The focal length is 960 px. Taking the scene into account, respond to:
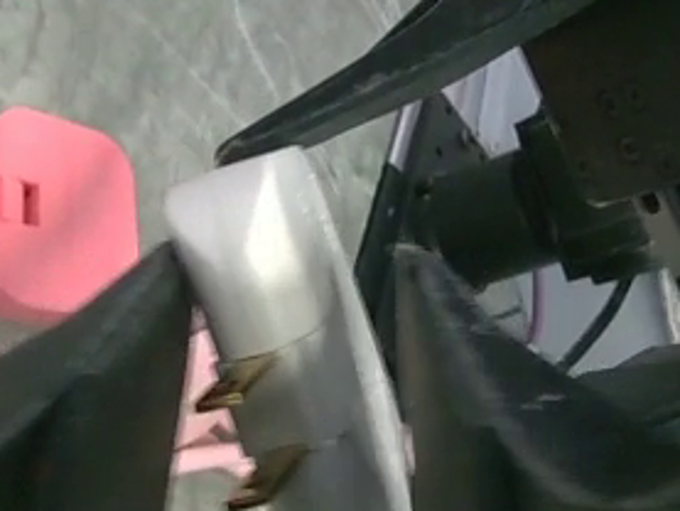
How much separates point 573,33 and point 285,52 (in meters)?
0.284

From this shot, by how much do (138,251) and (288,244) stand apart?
201 millimetres

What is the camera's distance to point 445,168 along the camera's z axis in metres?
0.545

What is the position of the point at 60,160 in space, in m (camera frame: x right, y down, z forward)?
(-0.090, -0.031, 0.306)

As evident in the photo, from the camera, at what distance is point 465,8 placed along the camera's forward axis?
15.4 centimetres

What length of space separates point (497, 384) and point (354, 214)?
0.382 m

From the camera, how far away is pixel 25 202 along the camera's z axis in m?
0.297

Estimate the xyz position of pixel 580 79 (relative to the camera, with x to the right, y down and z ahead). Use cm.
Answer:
(5.0, -3.7, 19.9)

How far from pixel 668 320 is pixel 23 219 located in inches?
24.80

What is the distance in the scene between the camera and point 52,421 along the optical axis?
8.2 centimetres

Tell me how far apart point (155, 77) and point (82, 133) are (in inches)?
2.81

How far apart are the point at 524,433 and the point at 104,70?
30.8cm

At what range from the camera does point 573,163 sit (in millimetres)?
210

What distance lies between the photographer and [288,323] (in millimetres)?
130

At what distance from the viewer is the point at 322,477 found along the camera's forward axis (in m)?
0.133

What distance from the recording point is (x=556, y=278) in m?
0.652

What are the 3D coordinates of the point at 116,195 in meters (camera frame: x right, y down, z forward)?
(-0.075, -0.021, 0.321)

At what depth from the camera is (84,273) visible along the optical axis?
301 millimetres

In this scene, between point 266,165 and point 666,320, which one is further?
point 666,320

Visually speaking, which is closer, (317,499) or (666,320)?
(317,499)
